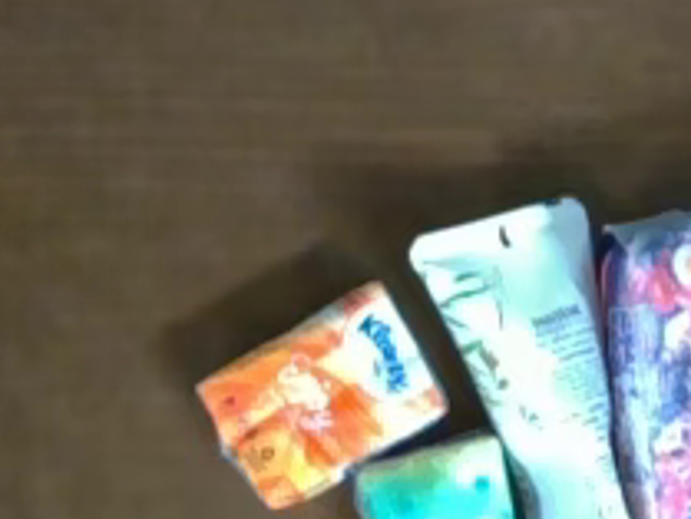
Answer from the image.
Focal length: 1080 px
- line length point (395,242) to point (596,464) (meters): 0.11
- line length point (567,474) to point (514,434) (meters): 0.02
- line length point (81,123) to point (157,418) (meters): 0.11
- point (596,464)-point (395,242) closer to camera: point (596,464)
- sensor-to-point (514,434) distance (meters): 0.35
